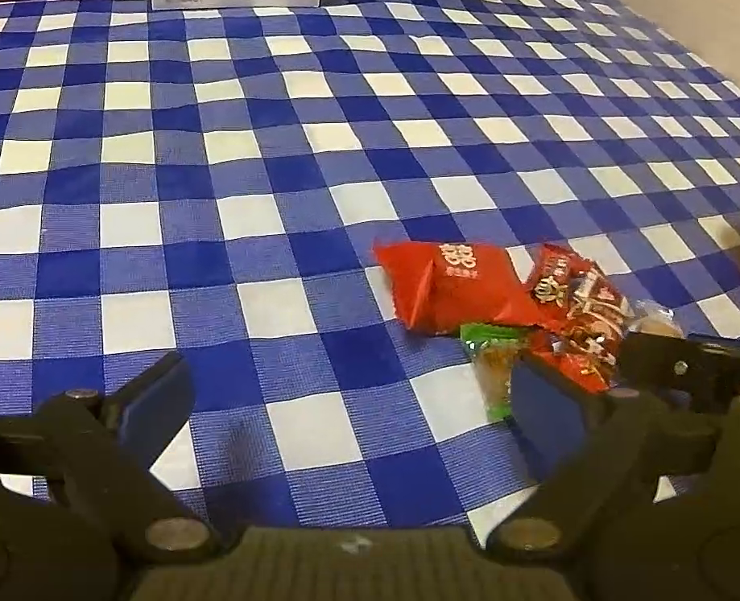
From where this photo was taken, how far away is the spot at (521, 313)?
231 mm.
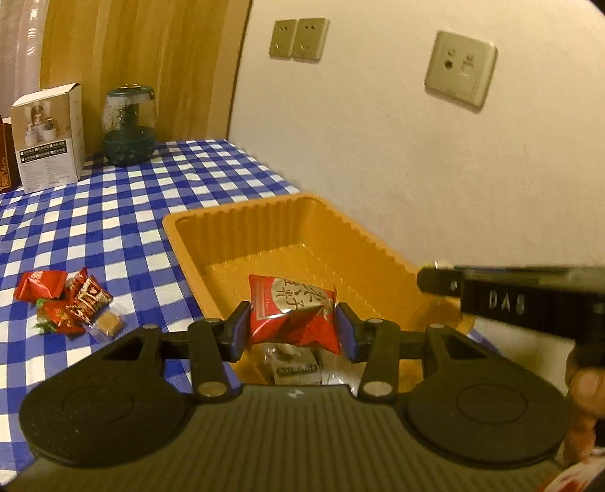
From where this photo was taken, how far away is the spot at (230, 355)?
98 mm.
